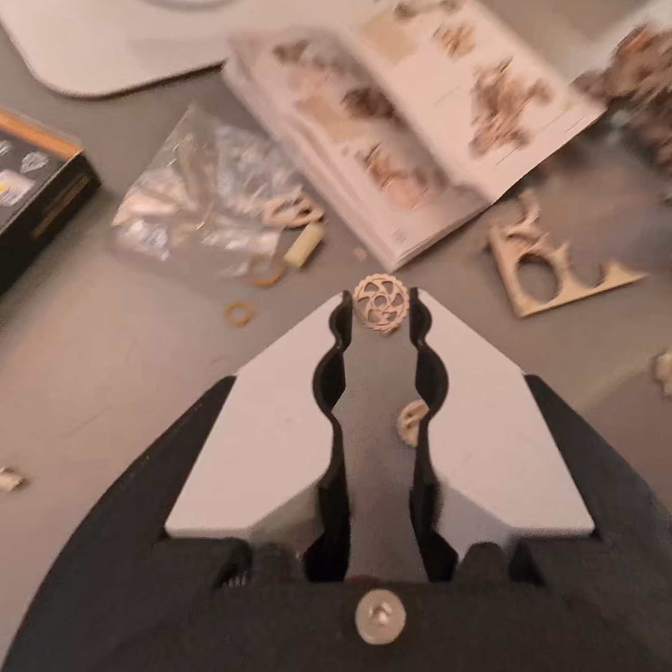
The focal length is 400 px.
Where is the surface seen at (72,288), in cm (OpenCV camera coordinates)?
(-12.2, -2.2, 20.8)

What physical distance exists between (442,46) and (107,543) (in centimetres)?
32.0

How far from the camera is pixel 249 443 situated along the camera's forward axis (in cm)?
7.9

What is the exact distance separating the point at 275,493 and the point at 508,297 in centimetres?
19.9

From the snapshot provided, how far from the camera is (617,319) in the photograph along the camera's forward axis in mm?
227

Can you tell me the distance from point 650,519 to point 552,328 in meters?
0.184

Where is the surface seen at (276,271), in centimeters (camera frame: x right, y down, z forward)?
(-2.9, -3.4, 22.0)

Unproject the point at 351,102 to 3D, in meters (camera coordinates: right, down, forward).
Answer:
(0.012, -0.139, 0.242)

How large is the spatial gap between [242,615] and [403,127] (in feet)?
0.835

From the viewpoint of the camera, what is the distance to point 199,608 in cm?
5.2

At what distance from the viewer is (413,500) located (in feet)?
0.602

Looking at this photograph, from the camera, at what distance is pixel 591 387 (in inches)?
8.30

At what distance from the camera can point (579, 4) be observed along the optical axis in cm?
32.2

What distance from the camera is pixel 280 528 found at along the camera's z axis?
6.7 centimetres

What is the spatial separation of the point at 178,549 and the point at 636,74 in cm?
35.8

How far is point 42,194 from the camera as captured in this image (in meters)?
0.197

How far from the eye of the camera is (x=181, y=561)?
0.062 m
